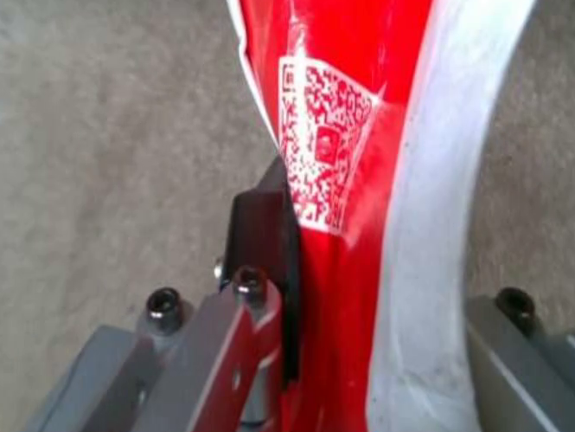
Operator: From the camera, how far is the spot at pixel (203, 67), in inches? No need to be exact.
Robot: Its depth is about 10 inches.
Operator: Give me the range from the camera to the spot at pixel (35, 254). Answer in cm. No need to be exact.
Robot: Approximately 27 centimeters.
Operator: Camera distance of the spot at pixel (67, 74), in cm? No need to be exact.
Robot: It's about 29 centimeters away.
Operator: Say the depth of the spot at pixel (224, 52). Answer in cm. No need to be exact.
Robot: Around 26 centimeters.
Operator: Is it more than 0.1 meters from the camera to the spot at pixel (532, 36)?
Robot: yes
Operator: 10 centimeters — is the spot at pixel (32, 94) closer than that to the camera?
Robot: no
